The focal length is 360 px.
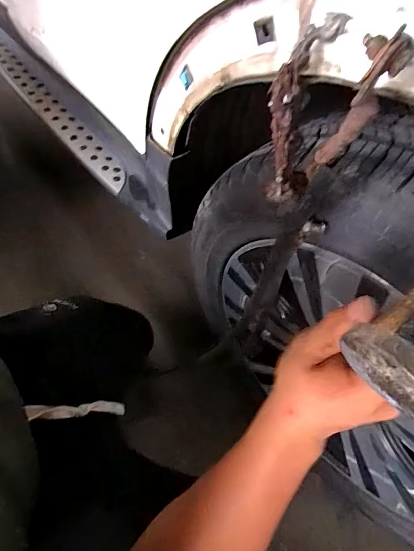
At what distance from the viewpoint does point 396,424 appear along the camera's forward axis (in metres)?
0.468

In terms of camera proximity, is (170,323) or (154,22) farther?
(170,323)

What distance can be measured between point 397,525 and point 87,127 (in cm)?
110.0

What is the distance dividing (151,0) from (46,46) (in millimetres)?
312

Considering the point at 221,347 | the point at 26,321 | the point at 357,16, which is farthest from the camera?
the point at 221,347

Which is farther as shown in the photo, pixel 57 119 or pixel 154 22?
pixel 57 119

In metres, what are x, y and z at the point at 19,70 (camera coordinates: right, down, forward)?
(-0.591, -0.648, 1.158)

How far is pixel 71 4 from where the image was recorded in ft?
2.402

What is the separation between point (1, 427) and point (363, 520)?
0.681 metres

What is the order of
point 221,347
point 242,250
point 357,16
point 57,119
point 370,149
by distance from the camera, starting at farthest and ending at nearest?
point 57,119
point 221,347
point 242,250
point 370,149
point 357,16

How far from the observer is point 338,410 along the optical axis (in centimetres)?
25.1

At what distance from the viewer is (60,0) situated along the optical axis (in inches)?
28.60

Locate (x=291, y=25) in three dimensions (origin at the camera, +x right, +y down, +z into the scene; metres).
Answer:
(0.066, -0.195, 0.285)

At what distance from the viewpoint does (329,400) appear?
9.96 inches

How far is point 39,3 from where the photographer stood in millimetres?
745

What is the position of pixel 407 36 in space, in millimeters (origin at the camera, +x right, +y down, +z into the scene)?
(121, -144, 220)

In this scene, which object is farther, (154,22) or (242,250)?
(154,22)

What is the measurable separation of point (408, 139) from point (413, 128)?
25mm

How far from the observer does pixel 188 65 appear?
41.3cm

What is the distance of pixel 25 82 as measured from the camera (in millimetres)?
1151

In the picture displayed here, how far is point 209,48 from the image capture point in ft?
1.230

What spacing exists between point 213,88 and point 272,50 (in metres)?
0.104

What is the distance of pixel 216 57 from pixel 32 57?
100.8 centimetres
